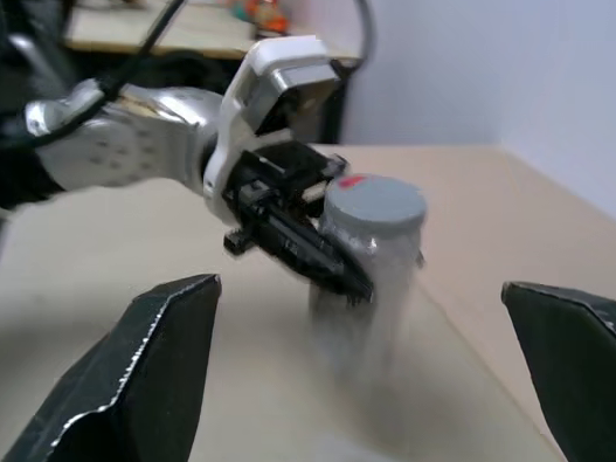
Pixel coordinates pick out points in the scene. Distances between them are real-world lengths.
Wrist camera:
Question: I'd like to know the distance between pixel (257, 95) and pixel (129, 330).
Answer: Approximately 18 cm

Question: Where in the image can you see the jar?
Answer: (371, 254)

